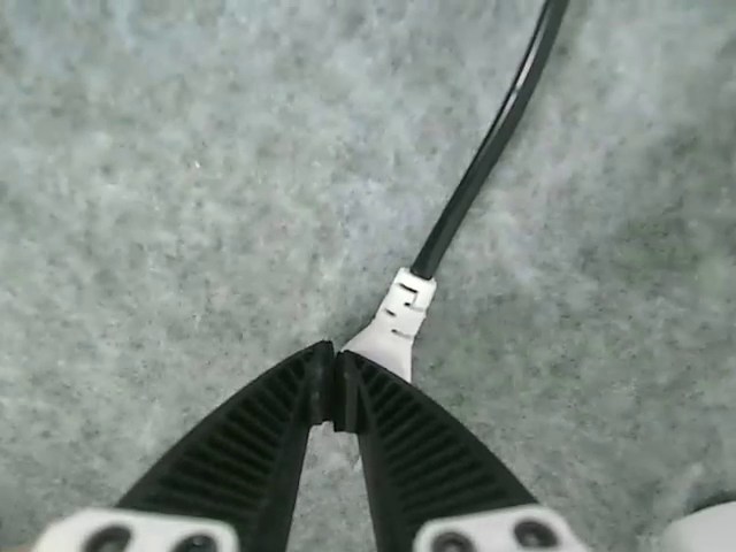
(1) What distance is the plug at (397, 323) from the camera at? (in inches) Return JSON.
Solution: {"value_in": 4.9}
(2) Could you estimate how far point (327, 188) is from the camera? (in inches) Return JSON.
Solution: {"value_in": 4.4}
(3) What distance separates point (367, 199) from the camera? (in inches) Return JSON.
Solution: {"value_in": 4.5}
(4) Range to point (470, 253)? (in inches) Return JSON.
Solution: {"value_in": 4.7}
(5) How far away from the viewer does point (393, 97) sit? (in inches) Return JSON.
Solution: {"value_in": 4.1}
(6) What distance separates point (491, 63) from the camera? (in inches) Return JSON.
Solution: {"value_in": 4.1}
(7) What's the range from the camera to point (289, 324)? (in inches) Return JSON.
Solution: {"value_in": 5.0}
